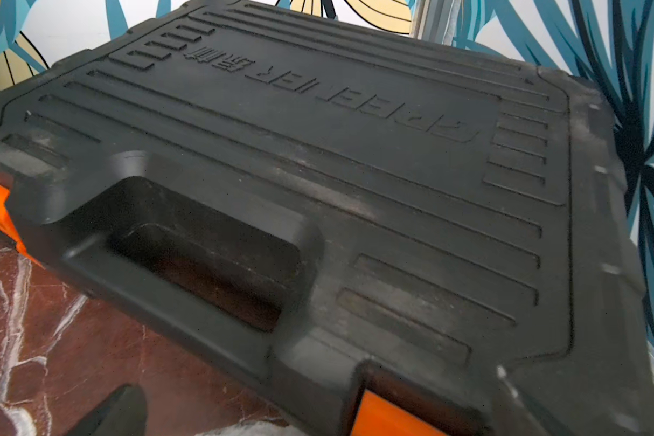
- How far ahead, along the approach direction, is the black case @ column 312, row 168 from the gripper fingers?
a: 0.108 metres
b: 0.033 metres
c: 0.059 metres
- a
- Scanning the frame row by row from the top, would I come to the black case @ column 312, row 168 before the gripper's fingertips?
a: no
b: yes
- b
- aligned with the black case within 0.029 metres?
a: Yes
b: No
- a
